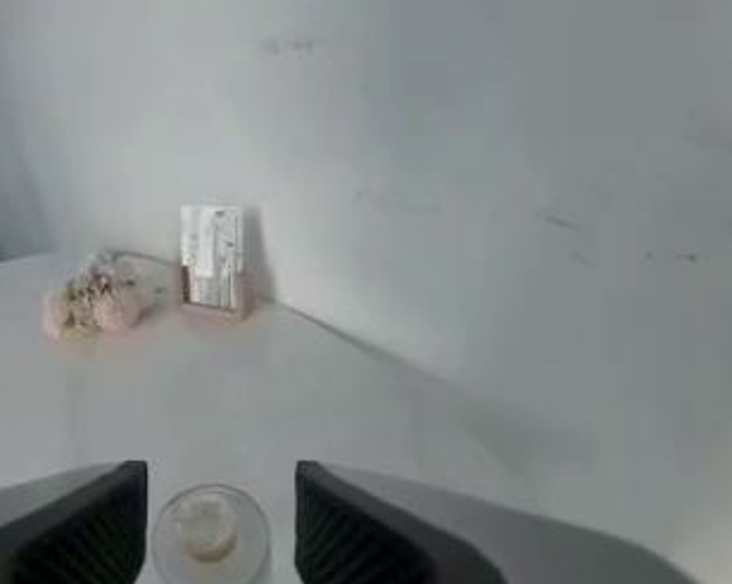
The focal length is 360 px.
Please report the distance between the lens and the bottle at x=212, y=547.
14 centimetres
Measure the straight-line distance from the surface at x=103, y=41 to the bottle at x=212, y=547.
67 centimetres
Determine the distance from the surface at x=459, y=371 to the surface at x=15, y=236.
185 centimetres
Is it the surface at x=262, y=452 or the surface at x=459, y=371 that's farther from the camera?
the surface at x=459, y=371
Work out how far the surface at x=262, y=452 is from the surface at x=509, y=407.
25 centimetres
